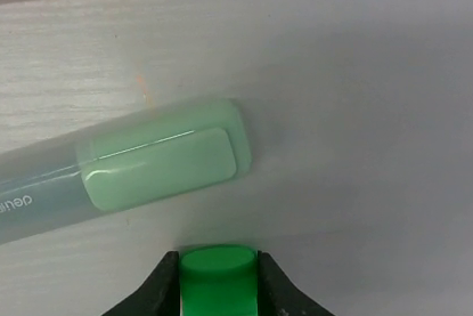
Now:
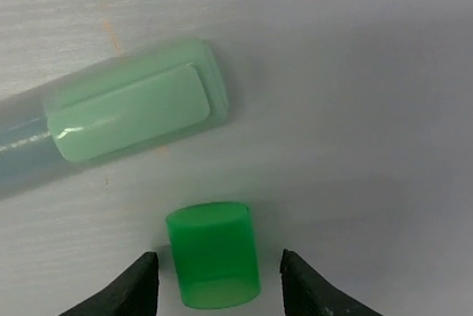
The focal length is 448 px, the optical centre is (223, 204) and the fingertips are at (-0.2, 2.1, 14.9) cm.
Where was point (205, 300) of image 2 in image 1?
out of view
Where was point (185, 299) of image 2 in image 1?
out of view
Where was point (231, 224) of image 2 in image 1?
[239, 268]
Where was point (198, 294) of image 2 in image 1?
out of view
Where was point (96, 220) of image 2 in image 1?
[113, 257]
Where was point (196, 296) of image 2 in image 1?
out of view
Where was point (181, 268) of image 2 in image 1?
[189, 307]
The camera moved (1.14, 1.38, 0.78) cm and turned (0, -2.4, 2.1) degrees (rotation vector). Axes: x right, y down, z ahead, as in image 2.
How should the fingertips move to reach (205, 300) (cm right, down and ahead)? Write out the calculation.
In image 1: out of view, so can't triangulate
Depth ≈ 14.0 cm
Right of the camera = (x − centre x) × depth / focal length = (205 − 223) × 14.0 / 448 = -0.6 cm
Down from the camera = (y − centre y) × depth / focal length = (300 − 204) × 14.0 / 448 = 3.0 cm
From the fingertips = (right, down, depth) − fingertips = (-0.6, 3.0, 14.0) − (-0.2, 2.1, 14.9) = (-0.4, 0.9, -0.9) cm
Would closing now pinch that exact spot? yes
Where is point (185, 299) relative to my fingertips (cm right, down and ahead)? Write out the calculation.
In image 1: out of view, so can't triangulate
Depth ≈ 14.1 cm
Right of the camera = (x − centre x) × depth / focal length = (185 − 223) × 14.1 / 448 = -1.2 cm
Down from the camera = (y − centre y) × depth / focal length = (299 − 204) × 14.1 / 448 = 3.0 cm
From the fingertips = (right, down, depth) − fingertips = (-1.2, 3.0, 14.1) − (-0.2, 2.1, 14.9) = (-1.0, 0.9, -0.8) cm
Would closing now pinch that exact spot? yes
